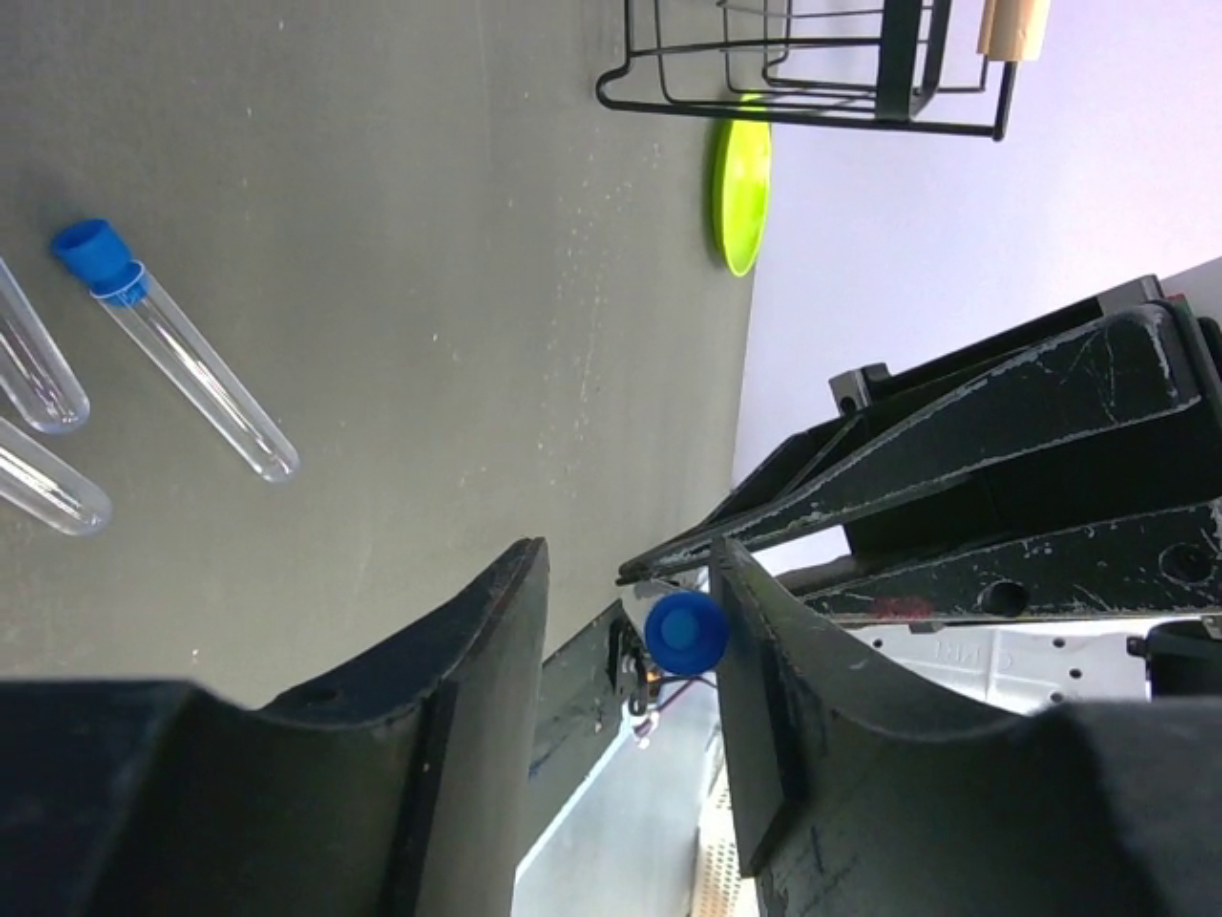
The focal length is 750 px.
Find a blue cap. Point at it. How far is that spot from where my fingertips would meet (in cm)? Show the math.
Where the fingertips would meet: at (625, 556), depth ≈ 14.9 cm
Blue cap: at (684, 625), depth ≈ 11.6 cm
Forward = object depth − fingertip depth = 11.6 − 14.9 = -3.3 cm
Right of the fingertips ≈ 0.9 cm
Down from the fingertips ≈ 0.7 cm
Straight-line distance = √(forward² + right² + down²) = √((-3.3)² + 0.9² + 0.7²) = 3.5 cm
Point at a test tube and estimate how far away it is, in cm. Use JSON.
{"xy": [86, 247], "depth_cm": 16.0}
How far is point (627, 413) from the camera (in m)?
0.51
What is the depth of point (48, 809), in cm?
3.1
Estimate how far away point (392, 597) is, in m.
0.30
